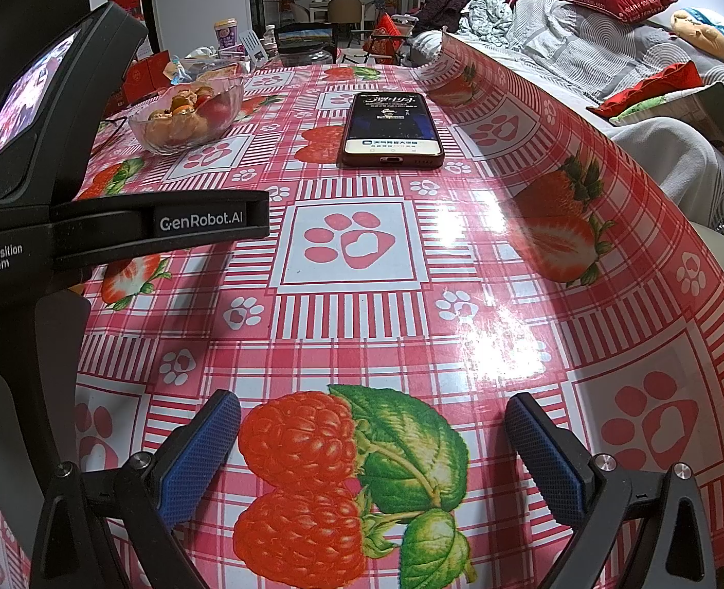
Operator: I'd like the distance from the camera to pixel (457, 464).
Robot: Maybe 10.0 cm.
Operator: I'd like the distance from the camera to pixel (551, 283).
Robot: Maybe 14.7 cm.
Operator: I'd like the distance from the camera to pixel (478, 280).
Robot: Maybe 15.2 cm.
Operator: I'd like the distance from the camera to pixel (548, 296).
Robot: Maybe 14.4 cm.
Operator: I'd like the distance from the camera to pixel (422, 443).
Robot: Maybe 10.6 cm.
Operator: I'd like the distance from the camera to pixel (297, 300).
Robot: Maybe 14.6 cm.
